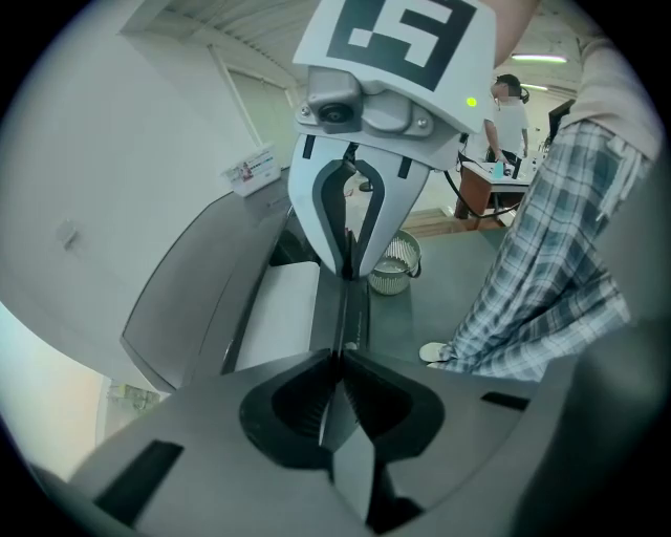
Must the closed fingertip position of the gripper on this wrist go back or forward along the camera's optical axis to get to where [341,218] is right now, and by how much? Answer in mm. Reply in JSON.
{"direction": "forward", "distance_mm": 38}

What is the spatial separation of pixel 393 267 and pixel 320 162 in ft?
3.540

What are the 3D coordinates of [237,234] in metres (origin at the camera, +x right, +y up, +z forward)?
(-0.161, 0.062, 0.240)

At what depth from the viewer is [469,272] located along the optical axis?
93.6cm

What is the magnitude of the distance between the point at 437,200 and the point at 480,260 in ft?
3.619

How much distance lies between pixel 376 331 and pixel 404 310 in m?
0.218

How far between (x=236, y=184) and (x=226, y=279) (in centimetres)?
30.6

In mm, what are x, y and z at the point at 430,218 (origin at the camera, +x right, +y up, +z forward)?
(991, 541, 1440)

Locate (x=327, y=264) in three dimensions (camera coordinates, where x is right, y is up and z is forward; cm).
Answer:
(-0.5, 0.6, 14.2)

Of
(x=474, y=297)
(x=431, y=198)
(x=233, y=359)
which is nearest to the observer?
(x=233, y=359)

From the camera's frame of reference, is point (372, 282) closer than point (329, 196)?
No

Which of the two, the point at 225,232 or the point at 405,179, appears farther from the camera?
the point at 225,232

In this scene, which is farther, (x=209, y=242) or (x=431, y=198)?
(x=431, y=198)

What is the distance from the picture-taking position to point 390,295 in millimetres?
1020

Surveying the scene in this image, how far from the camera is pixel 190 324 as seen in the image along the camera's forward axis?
0.146 metres

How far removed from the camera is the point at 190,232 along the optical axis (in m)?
0.390

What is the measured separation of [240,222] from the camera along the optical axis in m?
0.268

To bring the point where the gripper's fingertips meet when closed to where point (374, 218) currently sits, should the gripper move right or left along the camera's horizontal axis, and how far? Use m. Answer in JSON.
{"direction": "right", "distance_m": 0.023}

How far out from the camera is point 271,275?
0.200m

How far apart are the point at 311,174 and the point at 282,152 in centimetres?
328.7

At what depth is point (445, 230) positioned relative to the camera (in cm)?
128.6

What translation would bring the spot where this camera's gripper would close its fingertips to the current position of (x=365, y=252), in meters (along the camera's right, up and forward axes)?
(0.018, 0.069, 0.017)

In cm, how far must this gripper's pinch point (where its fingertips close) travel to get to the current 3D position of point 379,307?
94.6

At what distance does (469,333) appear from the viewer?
16.89 inches

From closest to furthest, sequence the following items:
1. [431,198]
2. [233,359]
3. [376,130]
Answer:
[376,130] → [233,359] → [431,198]

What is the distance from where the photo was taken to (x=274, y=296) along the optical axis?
0.581 ft

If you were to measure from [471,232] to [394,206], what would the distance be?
157.9 cm
